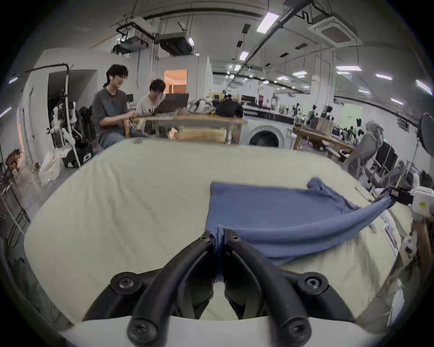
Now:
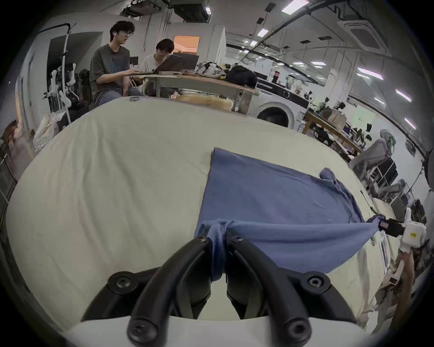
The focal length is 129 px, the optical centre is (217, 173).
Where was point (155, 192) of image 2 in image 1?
[172, 221]
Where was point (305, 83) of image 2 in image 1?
[291, 95]
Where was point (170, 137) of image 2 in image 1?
[176, 176]
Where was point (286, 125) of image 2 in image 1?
[277, 145]
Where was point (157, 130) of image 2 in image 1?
[165, 171]
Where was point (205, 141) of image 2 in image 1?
[205, 176]
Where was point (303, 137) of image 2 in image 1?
[293, 153]
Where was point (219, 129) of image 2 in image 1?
[216, 163]
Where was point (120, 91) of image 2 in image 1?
[122, 132]
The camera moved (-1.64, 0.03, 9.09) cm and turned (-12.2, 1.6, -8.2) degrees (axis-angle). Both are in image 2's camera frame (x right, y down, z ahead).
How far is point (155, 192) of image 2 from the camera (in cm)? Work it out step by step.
In image 1: (172, 221)
Lens distortion: too large to triangulate
Depth by eye ~ 23.6 cm
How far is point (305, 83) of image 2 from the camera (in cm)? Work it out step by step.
In image 1: (291, 95)
Lens distortion: too large to triangulate
Depth by eye ~ 496.1 cm
